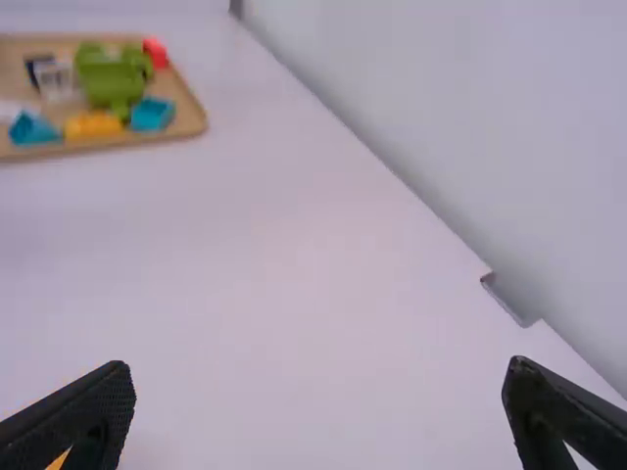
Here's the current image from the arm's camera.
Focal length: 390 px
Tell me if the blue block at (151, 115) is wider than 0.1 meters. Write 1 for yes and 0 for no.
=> 0
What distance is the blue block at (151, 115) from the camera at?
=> 0.444 meters.
